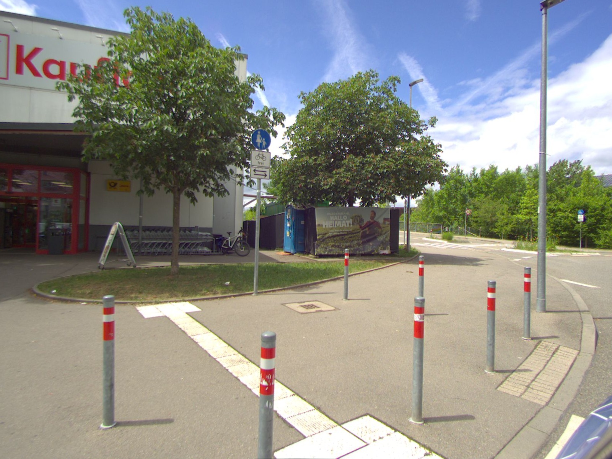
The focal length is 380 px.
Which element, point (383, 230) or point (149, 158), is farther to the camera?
point (383, 230)

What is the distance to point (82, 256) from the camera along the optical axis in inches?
585

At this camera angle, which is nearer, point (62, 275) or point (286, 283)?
point (286, 283)

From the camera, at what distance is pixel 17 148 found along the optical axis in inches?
616

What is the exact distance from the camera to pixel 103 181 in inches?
716

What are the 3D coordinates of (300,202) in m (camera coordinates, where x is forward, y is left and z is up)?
(17.21, 0.25, 1.19)

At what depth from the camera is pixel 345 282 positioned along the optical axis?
884cm

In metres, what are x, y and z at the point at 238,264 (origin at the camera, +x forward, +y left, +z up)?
(12.54, 2.25, -1.11)

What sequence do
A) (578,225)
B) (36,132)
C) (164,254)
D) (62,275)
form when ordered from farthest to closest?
(578,225) → (164,254) → (36,132) → (62,275)

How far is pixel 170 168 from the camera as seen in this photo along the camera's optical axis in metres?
9.26

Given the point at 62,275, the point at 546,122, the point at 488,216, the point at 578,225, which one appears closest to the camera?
the point at 546,122

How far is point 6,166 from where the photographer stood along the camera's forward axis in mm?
15243

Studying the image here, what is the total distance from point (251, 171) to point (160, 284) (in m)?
3.27

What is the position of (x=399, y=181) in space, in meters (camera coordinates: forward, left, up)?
(13.88, -3.38, 1.68)

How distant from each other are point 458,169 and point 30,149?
155ft

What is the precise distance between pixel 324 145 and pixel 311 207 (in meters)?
2.53

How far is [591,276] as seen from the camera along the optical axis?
39.7 ft

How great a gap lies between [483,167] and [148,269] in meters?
47.0

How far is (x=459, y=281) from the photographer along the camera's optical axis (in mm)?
9332

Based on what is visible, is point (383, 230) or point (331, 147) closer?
point (383, 230)

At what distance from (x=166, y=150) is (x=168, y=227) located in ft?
36.1

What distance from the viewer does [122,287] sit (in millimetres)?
8062

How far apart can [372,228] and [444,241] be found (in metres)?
19.6
